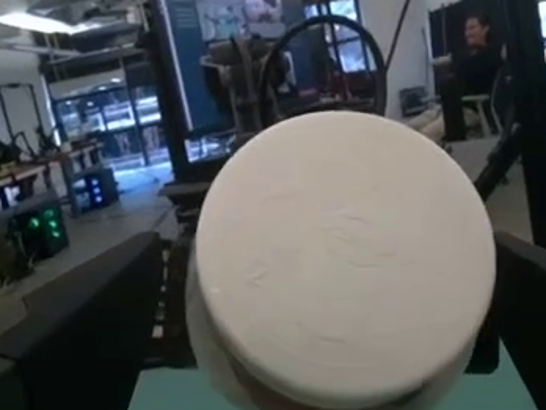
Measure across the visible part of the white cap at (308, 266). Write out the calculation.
True size: about 4.9 cm
Opposite edges: (197, 224), (477, 331)
Size in pixels = sqrt((477 - 197)^2 + (331 - 224)^2) = 300 px
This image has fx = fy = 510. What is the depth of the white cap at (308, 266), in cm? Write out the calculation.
Distance = focal length * true size / size in pixels = 510 * 4.9 / 300 = 8.3 cm
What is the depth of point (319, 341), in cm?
8.0
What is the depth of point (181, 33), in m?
1.16
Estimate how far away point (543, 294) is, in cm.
8.5
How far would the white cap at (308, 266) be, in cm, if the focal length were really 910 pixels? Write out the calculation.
Distance = focal length * true size / size in pixels = 910 * 4.9 / 300 = 14.9 cm
